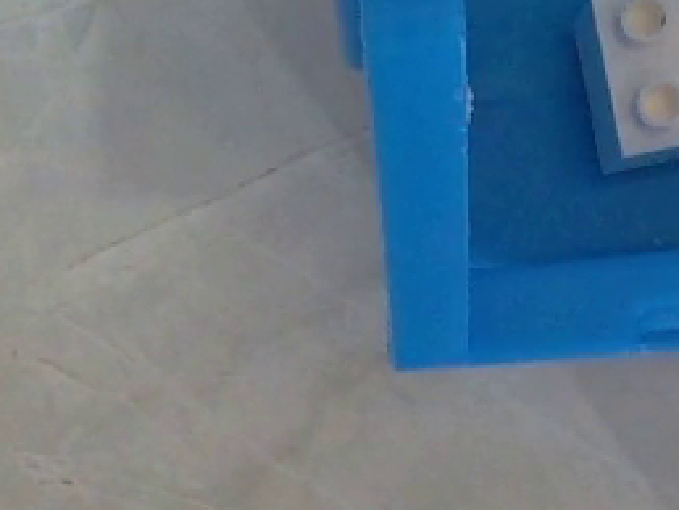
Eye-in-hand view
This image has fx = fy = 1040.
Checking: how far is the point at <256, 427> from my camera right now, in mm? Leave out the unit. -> 218
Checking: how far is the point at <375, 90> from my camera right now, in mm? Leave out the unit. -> 119
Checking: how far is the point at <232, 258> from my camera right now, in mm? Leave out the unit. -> 222
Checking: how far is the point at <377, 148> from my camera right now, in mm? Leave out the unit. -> 126
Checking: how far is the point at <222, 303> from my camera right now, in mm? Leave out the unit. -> 221
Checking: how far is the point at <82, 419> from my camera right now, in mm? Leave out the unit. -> 220
